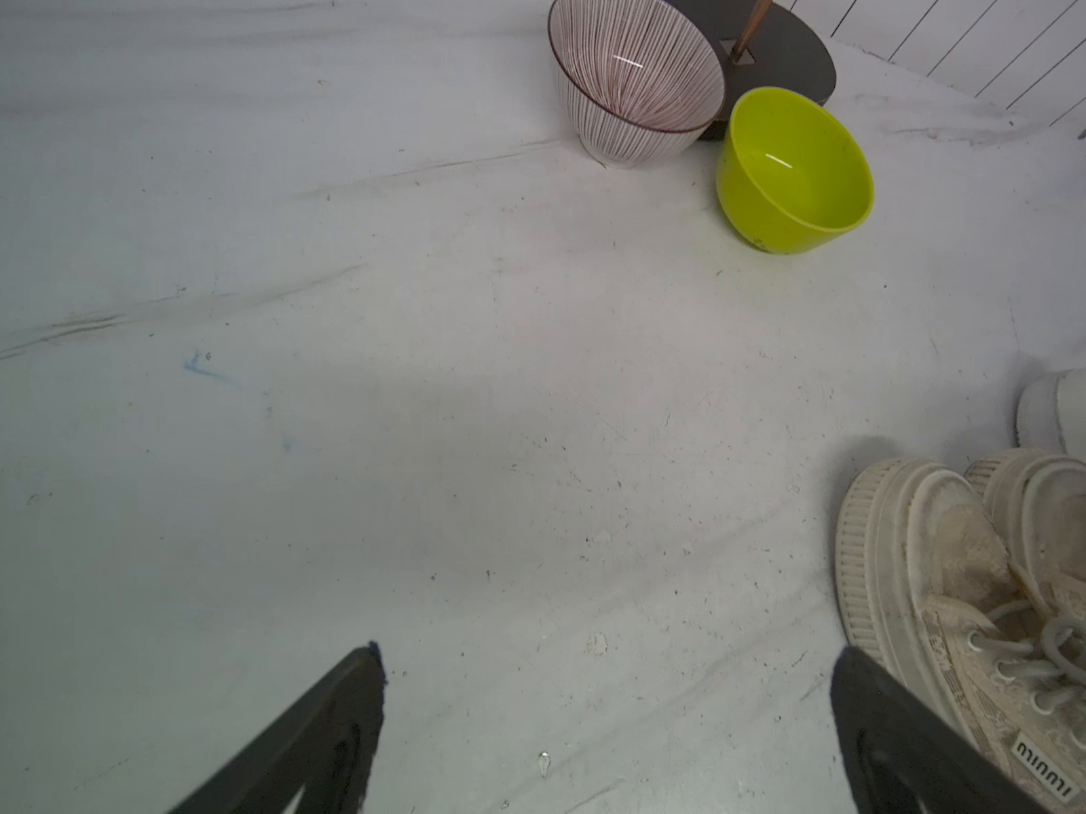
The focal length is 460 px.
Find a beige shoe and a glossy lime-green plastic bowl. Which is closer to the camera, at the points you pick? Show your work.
Beige shoe: at (941, 606), depth ≈ 22.6 cm
Glossy lime-green plastic bowl: at (797, 193), depth ≈ 35.0 cm
Compare the depths: 22.6 < 35.0
Closer: beige shoe
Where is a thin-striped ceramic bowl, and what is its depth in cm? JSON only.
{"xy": [643, 86], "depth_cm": 31.7}
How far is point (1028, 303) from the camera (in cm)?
42.5
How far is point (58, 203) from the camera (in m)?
0.204
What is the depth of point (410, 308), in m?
0.238
